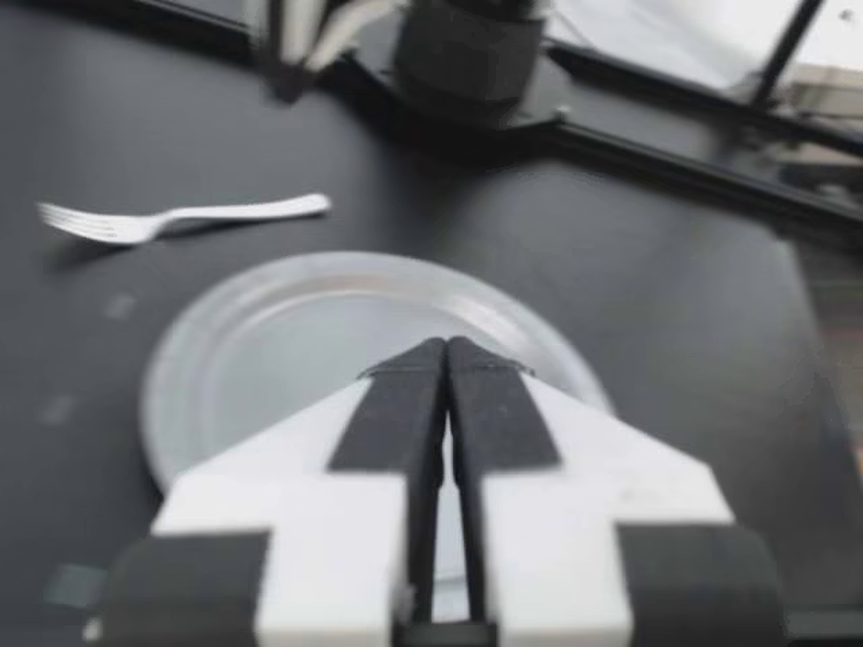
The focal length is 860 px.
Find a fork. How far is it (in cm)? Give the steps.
Position in the image: (177, 217)
Opposite edges: (49, 225), (313, 216)
Size in the image = sqrt((313 - 49)**2 + (225 - 216)**2) = 264 px
Physical size ~ 16.4 cm
Distance = focal length * physical size / size in the image = 860 * 16.4 / 264 = 53.4 cm
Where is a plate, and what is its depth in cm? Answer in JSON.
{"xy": [177, 391], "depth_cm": 43.8}
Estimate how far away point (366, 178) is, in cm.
64.2
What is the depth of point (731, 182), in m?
0.769
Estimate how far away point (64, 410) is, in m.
0.426
